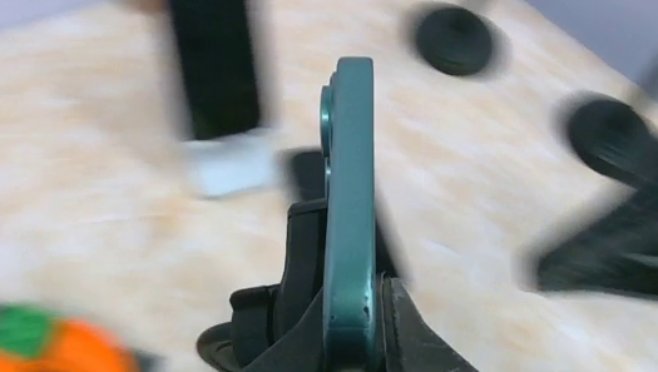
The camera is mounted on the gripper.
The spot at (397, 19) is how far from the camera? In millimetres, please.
631 millimetres.

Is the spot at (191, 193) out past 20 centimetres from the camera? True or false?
True.

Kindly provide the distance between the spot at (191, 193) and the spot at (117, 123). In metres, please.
0.094 metres.

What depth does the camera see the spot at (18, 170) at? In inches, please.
16.7 inches.

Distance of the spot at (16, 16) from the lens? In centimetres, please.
51.4 centimetres.

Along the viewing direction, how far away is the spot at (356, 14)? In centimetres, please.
62.1 centimetres.

